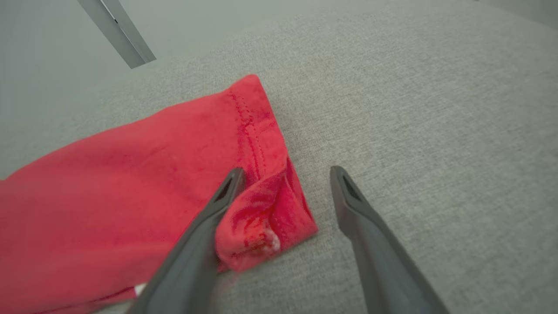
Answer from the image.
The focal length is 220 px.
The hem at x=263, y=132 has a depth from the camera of 4.5 in.
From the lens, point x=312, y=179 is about 4.6 in away.
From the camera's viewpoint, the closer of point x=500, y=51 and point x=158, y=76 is point x=500, y=51.
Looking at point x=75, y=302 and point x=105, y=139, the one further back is point x=105, y=139.
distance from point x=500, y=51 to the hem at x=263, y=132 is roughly 7.7 in
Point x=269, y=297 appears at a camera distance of 3.5 in.
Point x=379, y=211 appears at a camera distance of 4.0 in.
